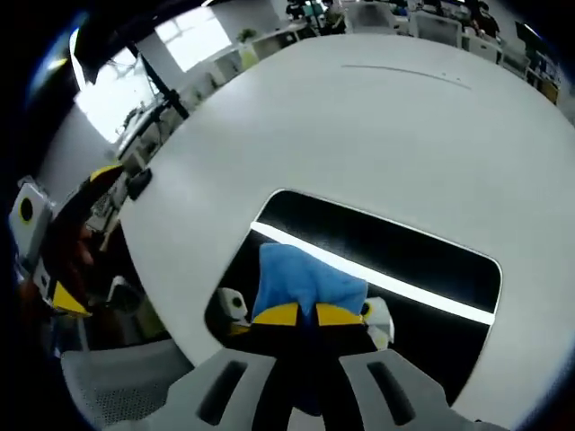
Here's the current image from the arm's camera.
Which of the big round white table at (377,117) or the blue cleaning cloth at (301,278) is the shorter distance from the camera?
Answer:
The blue cleaning cloth.
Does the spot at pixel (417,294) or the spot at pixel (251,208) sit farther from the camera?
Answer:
The spot at pixel (251,208).
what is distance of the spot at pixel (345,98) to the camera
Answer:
24.7cm.
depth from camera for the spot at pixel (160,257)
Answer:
21.4cm.
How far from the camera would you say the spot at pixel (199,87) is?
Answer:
306.0cm.
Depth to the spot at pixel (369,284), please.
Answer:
12.3cm.
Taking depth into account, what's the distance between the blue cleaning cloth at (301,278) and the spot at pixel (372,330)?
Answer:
6.3cm.
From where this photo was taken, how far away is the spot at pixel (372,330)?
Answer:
10.6cm.
